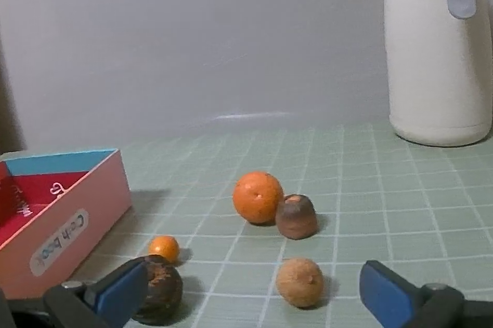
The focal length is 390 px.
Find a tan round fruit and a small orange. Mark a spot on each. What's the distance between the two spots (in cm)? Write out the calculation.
Tan round fruit: pixel (300, 284), depth ≈ 20.2 cm
Small orange: pixel (257, 194), depth ≈ 29.1 cm
Offset across the image ≈ 5.0 cm
Depth offset = 29.1 - 20.2 = 8.9 cm
Total distance = √(offset across the image² + depth offset²) = √(5.0² + 8.9²) = 10.2 cm
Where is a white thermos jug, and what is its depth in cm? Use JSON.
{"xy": [439, 45], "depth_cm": 35.1}
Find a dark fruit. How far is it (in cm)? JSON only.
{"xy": [161, 302], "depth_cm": 20.7}
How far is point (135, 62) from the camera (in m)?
0.595
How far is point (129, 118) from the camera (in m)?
0.637
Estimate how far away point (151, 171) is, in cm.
45.8
